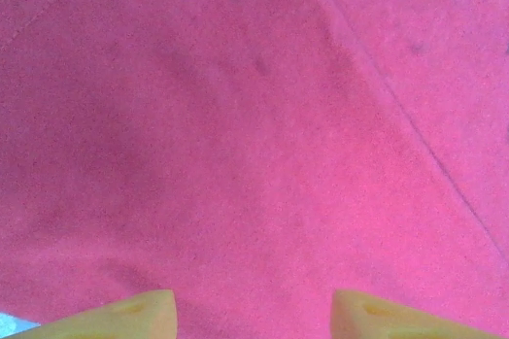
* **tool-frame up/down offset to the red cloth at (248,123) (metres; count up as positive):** 0.03
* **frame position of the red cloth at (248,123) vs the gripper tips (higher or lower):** higher
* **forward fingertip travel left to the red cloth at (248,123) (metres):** 0.06
